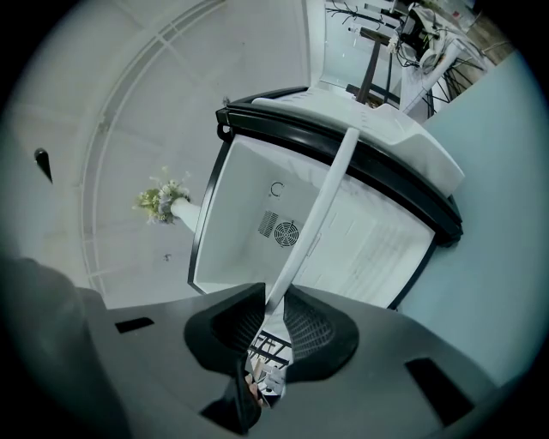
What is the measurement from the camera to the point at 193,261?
0.28 m

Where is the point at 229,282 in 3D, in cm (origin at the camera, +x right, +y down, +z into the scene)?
(-13.1, 18.4, 34.9)

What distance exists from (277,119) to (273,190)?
269mm

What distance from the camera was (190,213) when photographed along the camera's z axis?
397 mm

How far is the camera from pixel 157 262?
196.7cm

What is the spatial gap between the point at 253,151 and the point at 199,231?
0.675 feet

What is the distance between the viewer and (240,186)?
11.46 inches

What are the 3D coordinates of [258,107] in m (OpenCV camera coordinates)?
(-0.022, -0.165, 0.155)

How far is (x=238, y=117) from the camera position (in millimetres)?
164

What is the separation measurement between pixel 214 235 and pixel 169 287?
10.242 feet

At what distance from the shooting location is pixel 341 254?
379 millimetres

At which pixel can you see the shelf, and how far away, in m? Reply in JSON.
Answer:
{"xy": [314, 223], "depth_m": 0.090}

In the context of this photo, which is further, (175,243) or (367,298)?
(175,243)

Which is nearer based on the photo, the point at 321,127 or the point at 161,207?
the point at 321,127

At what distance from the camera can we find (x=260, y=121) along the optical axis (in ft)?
0.52

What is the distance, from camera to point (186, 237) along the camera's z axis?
91.16 inches

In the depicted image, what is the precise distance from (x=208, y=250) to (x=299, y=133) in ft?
1.00

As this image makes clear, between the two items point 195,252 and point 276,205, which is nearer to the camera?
point 195,252

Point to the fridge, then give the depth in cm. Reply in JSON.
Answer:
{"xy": [342, 231], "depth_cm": 37.2}
